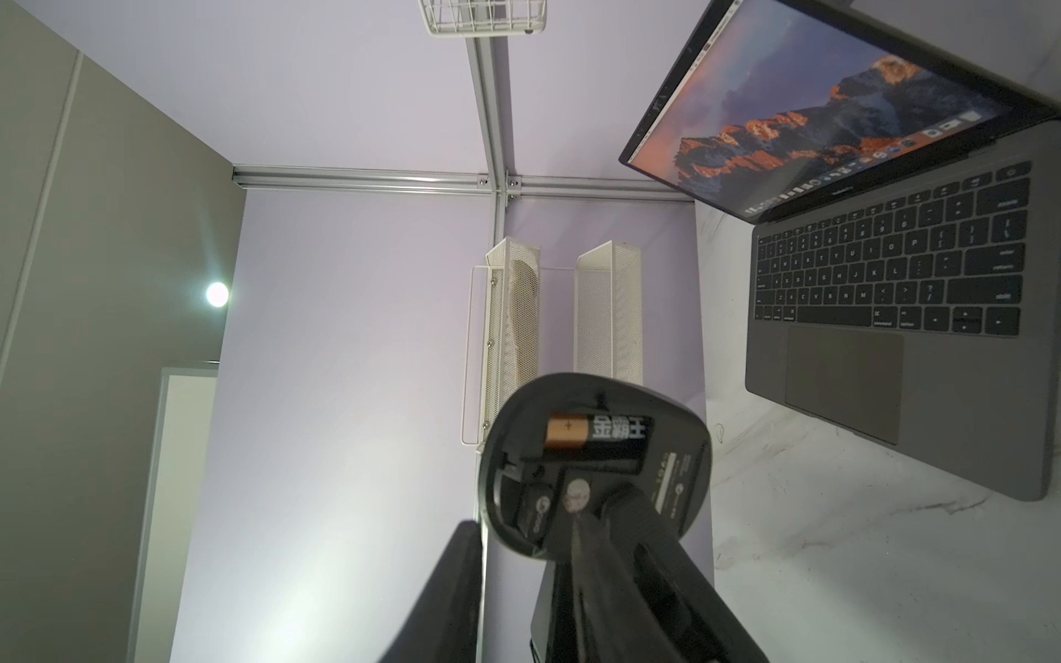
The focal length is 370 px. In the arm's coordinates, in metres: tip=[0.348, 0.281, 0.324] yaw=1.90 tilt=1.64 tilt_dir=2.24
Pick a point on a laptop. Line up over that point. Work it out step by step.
Laptop: pixel (886, 159)
Spot straight below the gripper: right of the picture
Offset right in the picture ≈ 0.291 m (measured in the arm's xy plane; from this camera angle, the point appears left of the landing spot)
Offset up in the picture ≈ 0.027 m
Picture right, in the arm's axes = (cos(yaw), sin(yaw)) = (cos(1.90), sin(1.90)) = (-0.323, 0.946)
Picture up, in the arm's axes = (-sin(yaw), cos(yaw)) = (-0.946, -0.323)
Move = offset right × picture right + offset up × picture up = 0.291 × (-0.323, 0.946) + 0.027 × (-0.946, -0.323) = (-0.120, 0.267) m
New position = tip + move = (0.348, 0.281) + (-0.120, 0.267) = (0.228, 0.548) m
Distance to move = √((-0.120)² + 0.267²) = 0.293 m
Lined up already (within 0.02 m)? 0.293 ≥ 0.02, so no
